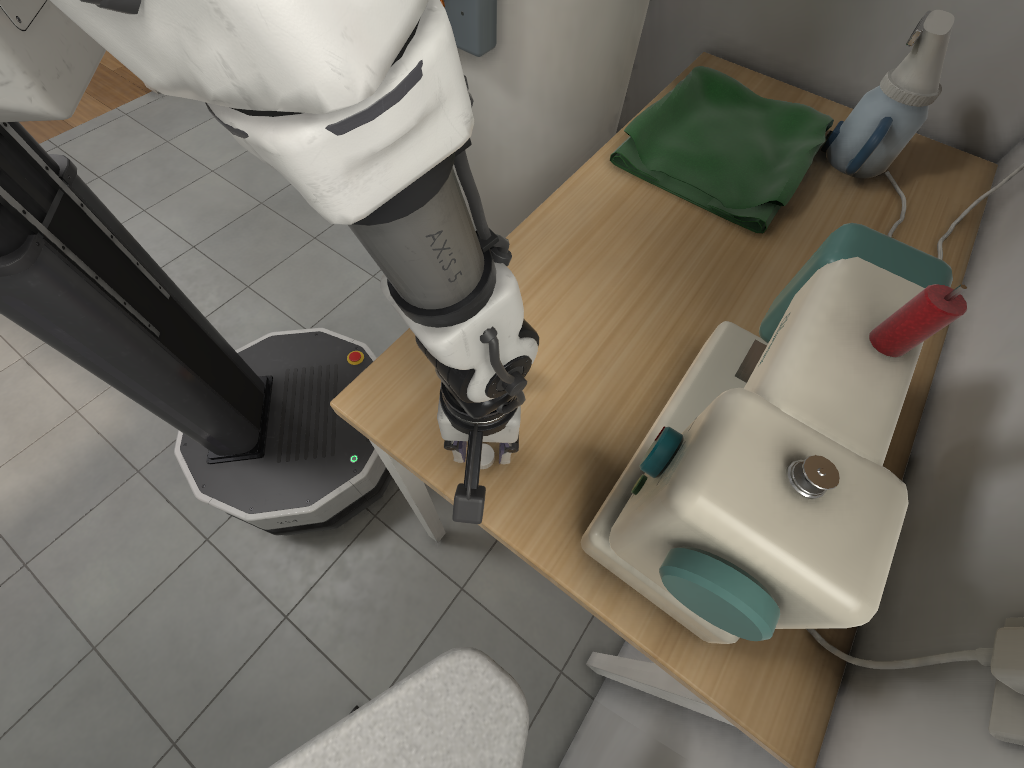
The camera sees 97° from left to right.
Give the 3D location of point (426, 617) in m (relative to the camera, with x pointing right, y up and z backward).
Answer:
(-0.229, -0.627, -1.213)

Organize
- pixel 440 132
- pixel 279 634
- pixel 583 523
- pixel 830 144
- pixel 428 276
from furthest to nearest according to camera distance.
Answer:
pixel 279 634 > pixel 830 144 > pixel 583 523 > pixel 428 276 > pixel 440 132

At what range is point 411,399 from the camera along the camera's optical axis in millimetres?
569

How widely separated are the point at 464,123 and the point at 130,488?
1683 mm

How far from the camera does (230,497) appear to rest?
1.092 m

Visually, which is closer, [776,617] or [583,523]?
[776,617]

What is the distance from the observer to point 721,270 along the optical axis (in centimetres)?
69.9

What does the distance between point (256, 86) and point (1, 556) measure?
1837 mm

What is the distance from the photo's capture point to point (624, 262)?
698mm

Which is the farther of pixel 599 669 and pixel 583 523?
pixel 599 669

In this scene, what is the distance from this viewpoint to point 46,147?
2.050 metres

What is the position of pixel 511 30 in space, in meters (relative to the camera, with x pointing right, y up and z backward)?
(-0.001, 0.611, -0.782)

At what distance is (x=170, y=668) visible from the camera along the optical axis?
1.133 meters

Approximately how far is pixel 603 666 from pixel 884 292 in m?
0.967

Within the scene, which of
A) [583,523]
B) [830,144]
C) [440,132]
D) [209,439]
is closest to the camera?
[440,132]

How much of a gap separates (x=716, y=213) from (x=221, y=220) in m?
1.955

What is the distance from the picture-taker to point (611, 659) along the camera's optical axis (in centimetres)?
98.8

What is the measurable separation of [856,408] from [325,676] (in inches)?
51.50

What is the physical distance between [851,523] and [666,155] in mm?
735

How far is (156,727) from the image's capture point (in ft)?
3.531

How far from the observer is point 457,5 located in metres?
0.743

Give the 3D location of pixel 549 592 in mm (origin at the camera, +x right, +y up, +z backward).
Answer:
(104, -579, -1256)

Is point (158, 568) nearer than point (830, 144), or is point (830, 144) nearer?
point (830, 144)
